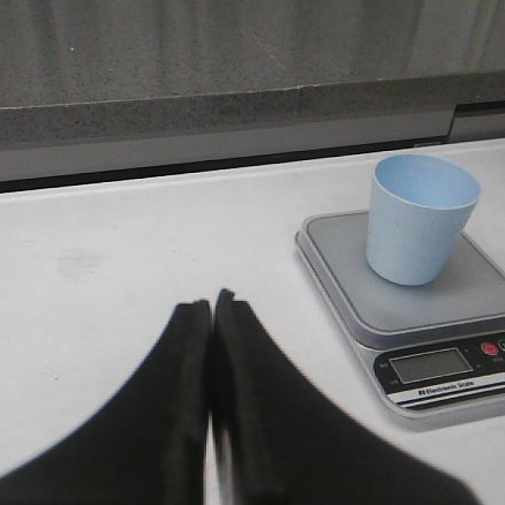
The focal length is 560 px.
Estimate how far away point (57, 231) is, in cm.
54.8
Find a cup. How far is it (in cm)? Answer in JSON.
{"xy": [423, 194], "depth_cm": 45.1}
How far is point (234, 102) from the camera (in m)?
0.60
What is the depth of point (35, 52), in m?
0.67
